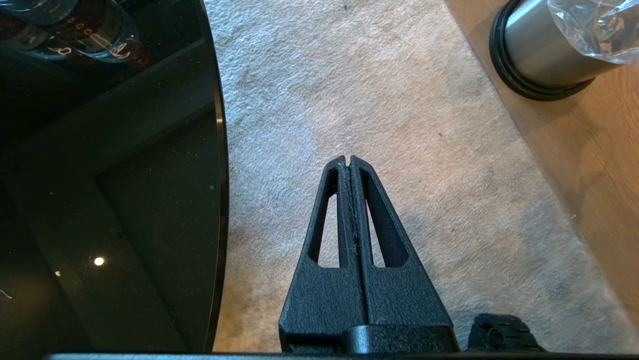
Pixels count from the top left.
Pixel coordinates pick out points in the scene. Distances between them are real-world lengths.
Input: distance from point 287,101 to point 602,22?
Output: 47.6cm
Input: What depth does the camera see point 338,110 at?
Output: 64.3cm
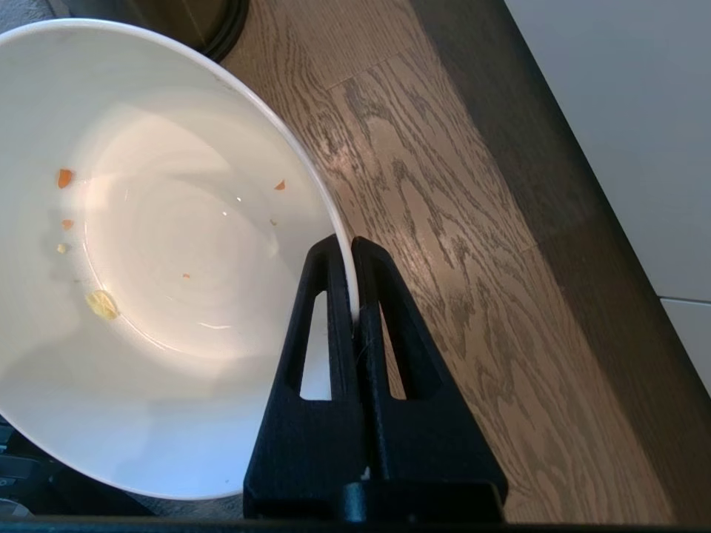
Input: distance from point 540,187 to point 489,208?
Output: 7.3cm
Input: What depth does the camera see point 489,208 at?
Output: 64.8cm
